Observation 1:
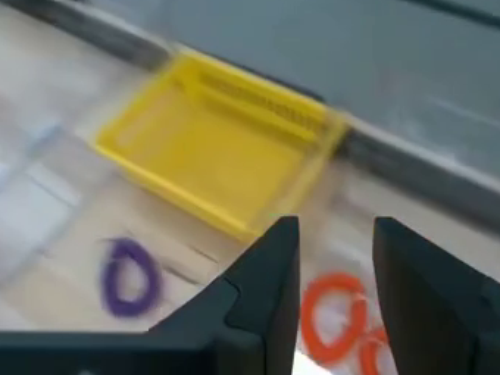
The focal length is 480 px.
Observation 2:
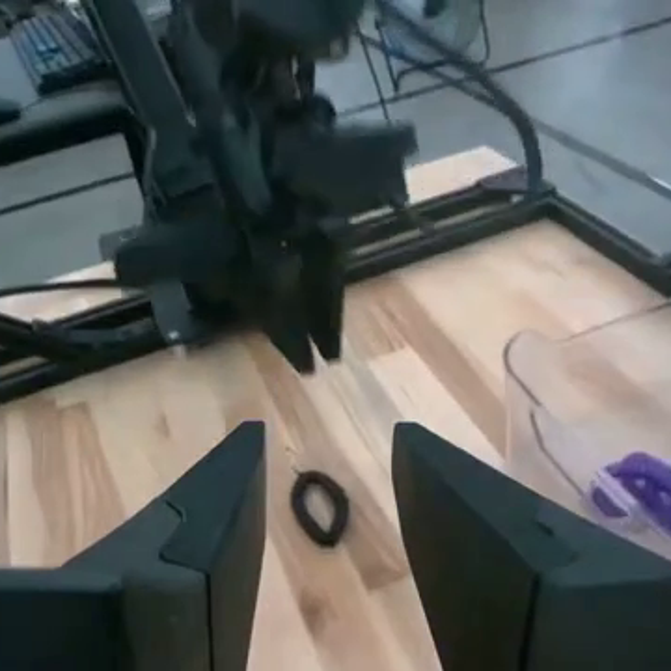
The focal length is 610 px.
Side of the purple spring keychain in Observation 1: left.
